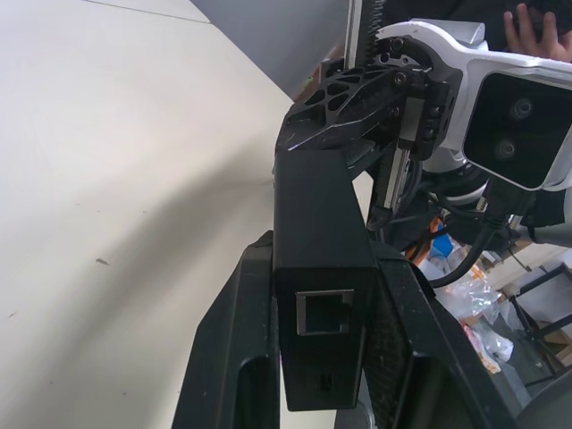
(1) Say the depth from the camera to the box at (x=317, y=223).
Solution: Its depth is about 75 millimeters.
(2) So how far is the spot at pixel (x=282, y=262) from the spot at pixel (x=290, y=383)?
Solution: The distance is about 34 millimeters.
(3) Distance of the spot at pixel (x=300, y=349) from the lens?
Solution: I'd estimate 76 millimeters.
